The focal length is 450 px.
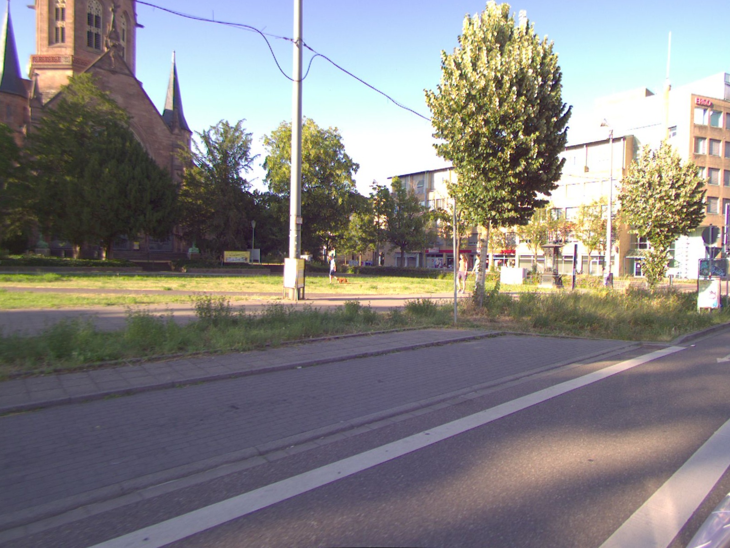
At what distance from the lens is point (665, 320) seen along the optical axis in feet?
35.9

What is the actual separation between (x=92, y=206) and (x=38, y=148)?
19.4 feet

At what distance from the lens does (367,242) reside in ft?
199

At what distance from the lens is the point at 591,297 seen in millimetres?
12848

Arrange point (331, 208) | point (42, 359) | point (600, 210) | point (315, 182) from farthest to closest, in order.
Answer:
point (600, 210), point (331, 208), point (315, 182), point (42, 359)

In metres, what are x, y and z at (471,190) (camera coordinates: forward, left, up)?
(13.13, -3.12, 2.35)

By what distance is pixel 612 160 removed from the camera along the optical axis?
66.2 m

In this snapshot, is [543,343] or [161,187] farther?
[161,187]

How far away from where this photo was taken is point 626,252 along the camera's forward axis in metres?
65.1

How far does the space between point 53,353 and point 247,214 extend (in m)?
40.5

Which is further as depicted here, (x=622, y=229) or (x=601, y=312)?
(x=622, y=229)

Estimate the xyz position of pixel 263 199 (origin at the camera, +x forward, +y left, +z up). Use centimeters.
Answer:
(4378, 975, 690)

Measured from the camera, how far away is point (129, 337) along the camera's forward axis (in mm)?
7151

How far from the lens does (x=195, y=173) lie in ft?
142

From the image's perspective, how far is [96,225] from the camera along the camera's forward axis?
112ft

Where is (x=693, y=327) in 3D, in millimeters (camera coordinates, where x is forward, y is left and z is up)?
(10968, -8136, -1268)

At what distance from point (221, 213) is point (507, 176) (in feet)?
119

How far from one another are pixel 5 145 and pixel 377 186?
3477cm

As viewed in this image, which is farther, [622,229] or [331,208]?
[622,229]

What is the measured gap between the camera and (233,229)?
42.4 meters

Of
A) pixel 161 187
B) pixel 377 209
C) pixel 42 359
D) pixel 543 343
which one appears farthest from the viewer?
pixel 377 209

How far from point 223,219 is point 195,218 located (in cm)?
251

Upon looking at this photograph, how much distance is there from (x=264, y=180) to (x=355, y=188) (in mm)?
11603
